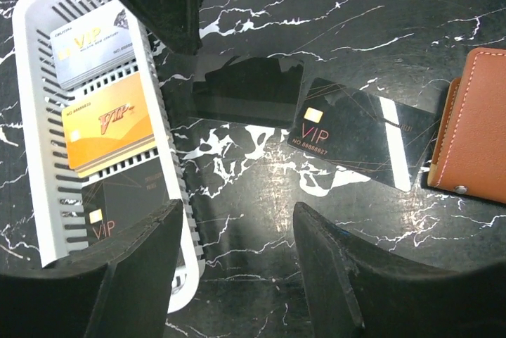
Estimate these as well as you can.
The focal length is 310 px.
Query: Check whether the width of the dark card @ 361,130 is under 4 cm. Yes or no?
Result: No.
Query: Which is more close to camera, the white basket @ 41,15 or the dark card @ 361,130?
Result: The dark card sits closer.
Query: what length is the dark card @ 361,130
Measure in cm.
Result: Estimated 8.4 cm.
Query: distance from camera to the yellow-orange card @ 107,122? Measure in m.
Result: 0.236 m.
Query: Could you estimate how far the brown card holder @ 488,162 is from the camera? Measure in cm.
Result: That's 16.6 cm.
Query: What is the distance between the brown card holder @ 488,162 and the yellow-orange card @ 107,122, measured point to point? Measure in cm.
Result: Best guess: 25.3 cm.
